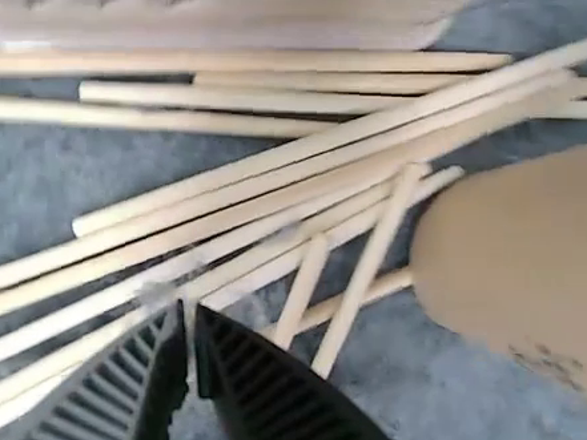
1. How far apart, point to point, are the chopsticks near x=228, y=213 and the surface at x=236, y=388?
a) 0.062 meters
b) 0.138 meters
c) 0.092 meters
a
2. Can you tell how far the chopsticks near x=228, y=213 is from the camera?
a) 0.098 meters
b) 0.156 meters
b
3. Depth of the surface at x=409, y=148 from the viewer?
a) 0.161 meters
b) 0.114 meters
a
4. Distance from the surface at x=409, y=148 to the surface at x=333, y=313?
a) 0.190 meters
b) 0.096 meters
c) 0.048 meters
c
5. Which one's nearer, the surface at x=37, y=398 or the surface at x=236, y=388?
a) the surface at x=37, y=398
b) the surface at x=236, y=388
b
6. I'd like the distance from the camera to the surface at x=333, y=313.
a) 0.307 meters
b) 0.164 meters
b
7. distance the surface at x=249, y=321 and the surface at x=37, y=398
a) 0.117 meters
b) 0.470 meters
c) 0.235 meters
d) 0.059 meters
d
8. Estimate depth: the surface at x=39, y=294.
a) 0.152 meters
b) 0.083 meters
a
